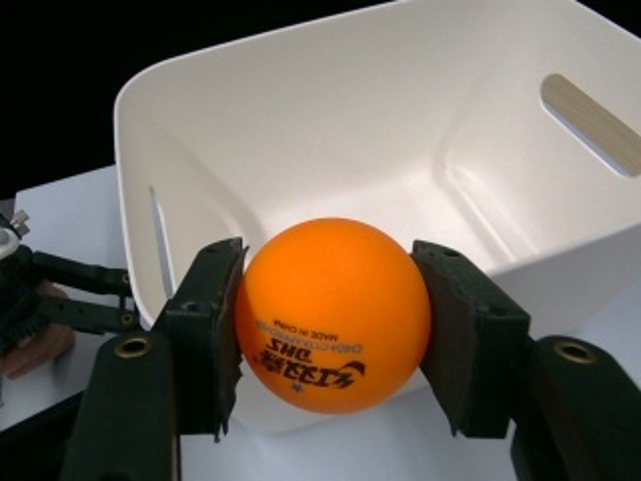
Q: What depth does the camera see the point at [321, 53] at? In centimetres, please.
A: 27
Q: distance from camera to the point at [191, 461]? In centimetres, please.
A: 25
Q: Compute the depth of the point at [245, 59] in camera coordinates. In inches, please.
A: 10
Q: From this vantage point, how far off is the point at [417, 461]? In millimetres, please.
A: 251
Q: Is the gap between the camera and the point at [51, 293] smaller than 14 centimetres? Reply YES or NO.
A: NO
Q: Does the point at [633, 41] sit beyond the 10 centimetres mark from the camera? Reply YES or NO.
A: YES
